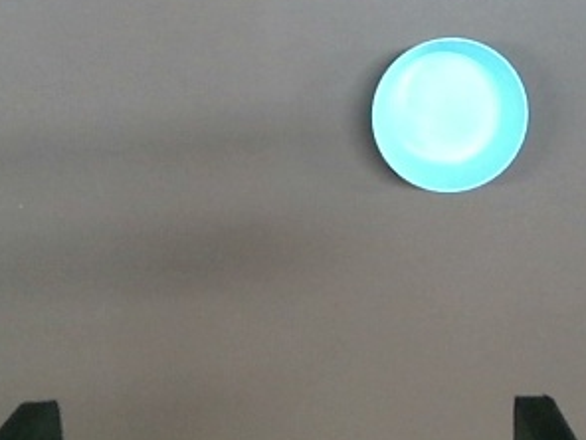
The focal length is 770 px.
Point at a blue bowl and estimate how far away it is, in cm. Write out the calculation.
Location: (450, 100)
Edge pixels: (373, 114), (527, 114)
Span in pixels = 527 - 373 = 154 px
Physical span ~ 12.1 cm
Distance from the camera = focal length * physical span / span in pixels = 770 * 12.1 / 154 = 60.5 cm
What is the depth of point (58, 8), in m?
0.626
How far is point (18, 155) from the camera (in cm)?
64.7
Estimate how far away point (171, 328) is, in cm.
66.8
